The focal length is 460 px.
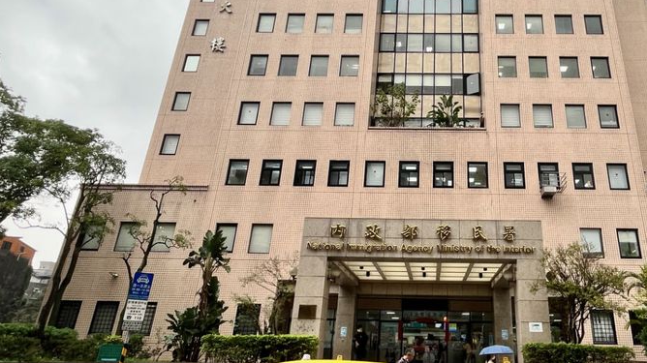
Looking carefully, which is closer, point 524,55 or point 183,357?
point 183,357

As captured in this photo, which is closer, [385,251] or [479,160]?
[385,251]

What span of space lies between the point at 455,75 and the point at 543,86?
610 centimetres

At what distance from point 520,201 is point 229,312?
54.8 feet

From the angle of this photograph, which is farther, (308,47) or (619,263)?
(308,47)

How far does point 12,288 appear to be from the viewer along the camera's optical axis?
73.0 m

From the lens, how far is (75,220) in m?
29.1

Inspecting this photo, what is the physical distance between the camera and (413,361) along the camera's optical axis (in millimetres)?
26011

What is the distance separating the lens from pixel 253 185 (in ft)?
94.6

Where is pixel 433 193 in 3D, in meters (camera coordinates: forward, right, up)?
(26.20, 6.42, -0.66)

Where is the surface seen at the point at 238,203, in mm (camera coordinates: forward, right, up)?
(28601, -4534, -1189)

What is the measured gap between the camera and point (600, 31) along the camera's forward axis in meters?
27.4

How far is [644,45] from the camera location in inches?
1099

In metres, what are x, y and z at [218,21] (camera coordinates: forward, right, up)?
(35.75, -7.31, 11.79)

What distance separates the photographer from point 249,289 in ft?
87.1

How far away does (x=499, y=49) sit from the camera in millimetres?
28769

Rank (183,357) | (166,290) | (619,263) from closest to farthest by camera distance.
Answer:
1. (183,357)
2. (619,263)
3. (166,290)

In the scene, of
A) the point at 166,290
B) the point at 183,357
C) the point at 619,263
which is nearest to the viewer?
the point at 183,357

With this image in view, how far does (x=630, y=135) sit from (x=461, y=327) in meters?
15.1

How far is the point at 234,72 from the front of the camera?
1260 inches

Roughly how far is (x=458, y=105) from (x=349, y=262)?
47.0 feet

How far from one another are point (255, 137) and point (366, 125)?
6879mm

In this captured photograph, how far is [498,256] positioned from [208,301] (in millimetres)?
10319
